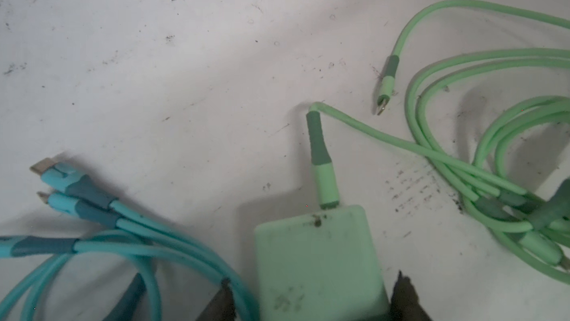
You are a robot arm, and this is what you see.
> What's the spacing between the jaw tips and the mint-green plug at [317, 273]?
1.5 centimetres
